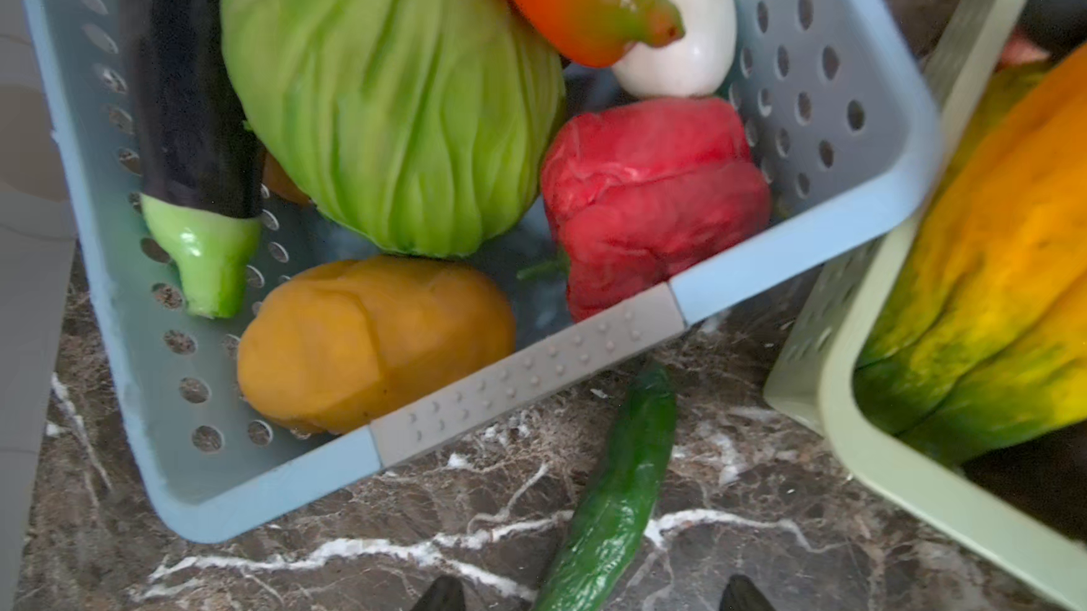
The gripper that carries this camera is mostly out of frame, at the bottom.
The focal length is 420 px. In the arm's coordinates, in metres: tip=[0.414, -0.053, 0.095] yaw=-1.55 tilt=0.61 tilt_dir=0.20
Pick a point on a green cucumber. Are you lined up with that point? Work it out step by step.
Green cucumber: at (599, 535)
Going straight down, the gripper lands at: (606, 534)
Gap right in the picture: about -0.003 m
Gap up in the picture: about 0.000 m
Picture right, in the arm's axes = (cos(yaw), sin(yaw)) = (cos(-1.55), sin(-1.55)) = (0.021, -1.000)
Picture up, in the arm's axes = (-sin(yaw), cos(yaw)) = (1.000, 0.021)
Move = gap right * picture right + gap up * picture up = -0.003 * (0.021, -1.000) + 0.000 * (1.000, 0.021) = (0.000, 0.003) m
New position = tip + move = (0.414, -0.053) + (0.000, 0.003) = (0.414, -0.050) m
Length of the move = sqrt(0.000^2 + 0.003^2) = 0.003 m
Lined up (within 0.02 m)? 0.003 < 0.02, so yes
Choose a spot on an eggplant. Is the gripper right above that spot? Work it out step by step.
Eggplant: at (193, 123)
Going straight down, the gripper lands at: (606, 534)
Gap right in the picture: about -0.120 m
Gap up in the picture: about 0.124 m
Picture right, in the arm's axes = (cos(yaw), sin(yaw)) = (cos(-1.55), sin(-1.55)) = (0.021, -1.000)
Picture up, in the arm's axes = (-sin(yaw), cos(yaw)) = (1.000, 0.021)
Move = gap right * picture right + gap up * picture up = -0.120 * (0.021, -1.000) + 0.124 * (1.000, 0.021) = (0.121, 0.123) m
New position = tip + move = (0.414, -0.053) + (0.121, 0.123) = (0.535, 0.070) m
Length of the move = sqrt(0.121^2 + 0.123^2) = 0.173 m
Lined up (within 0.02 m)? 0.173 >= 0.02, so no
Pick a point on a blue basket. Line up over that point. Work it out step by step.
Blue basket: at (527, 373)
Going straight down, the gripper lands at: (606, 534)
Gap right in the picture: about -0.013 m
Gap up in the picture: about 0.049 m
Picture right, in the arm's axes = (cos(yaw), sin(yaw)) = (cos(-1.55), sin(-1.55)) = (0.021, -1.000)
Picture up, in the arm's axes = (-sin(yaw), cos(yaw)) = (1.000, 0.021)
Move = gap right * picture right + gap up * picture up = -0.013 * (0.021, -1.000) + 0.049 * (1.000, 0.021) = (0.049, 0.014) m
New position = tip + move = (0.414, -0.053) + (0.049, 0.014) = (0.463, -0.039) m
Length of the move = sqrt(0.049^2 + 0.014^2) = 0.051 m
Lined up already (within 0.02 m)? 0.051 >= 0.02, so no
